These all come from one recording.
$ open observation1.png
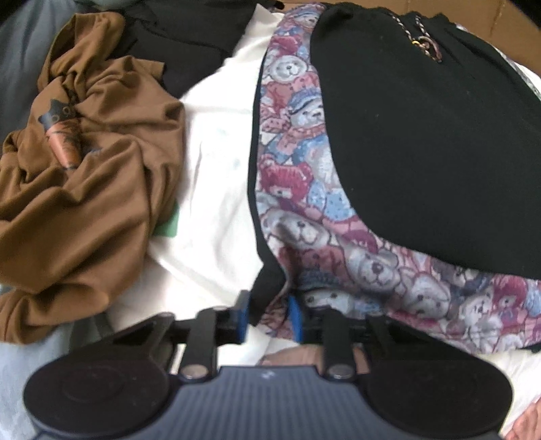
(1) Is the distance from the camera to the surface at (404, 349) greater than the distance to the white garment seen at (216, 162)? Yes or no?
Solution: no
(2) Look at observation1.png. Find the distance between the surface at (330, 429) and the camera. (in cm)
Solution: 3.9
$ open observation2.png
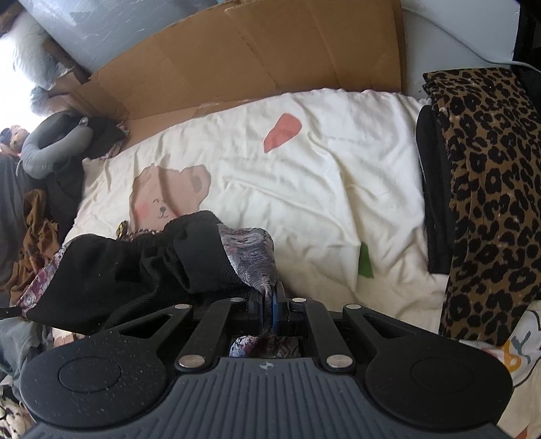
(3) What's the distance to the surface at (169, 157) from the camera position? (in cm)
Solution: 44.0
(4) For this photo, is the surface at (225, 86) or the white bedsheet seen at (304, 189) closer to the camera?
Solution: white bedsheet seen at (304, 189)
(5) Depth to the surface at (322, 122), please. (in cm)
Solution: 33.2
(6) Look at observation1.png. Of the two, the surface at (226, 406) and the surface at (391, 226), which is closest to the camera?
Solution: surface at (226, 406)
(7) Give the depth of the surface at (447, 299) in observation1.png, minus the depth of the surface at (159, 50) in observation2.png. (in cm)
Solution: -23.5
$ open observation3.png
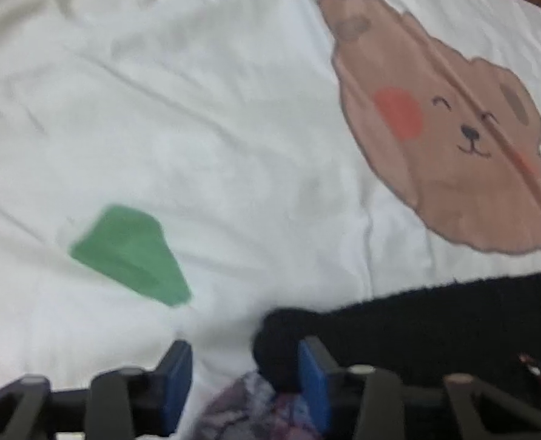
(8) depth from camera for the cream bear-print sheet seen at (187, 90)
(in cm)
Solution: 23.6
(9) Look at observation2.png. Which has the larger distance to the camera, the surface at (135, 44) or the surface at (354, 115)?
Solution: surface at (135, 44)
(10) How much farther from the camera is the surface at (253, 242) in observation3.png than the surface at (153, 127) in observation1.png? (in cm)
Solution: 4.6
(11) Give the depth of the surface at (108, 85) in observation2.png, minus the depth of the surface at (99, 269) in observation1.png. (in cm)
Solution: 37.5
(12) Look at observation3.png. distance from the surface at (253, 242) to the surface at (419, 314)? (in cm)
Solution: 8.5
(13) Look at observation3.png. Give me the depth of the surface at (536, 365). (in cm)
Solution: 17.7
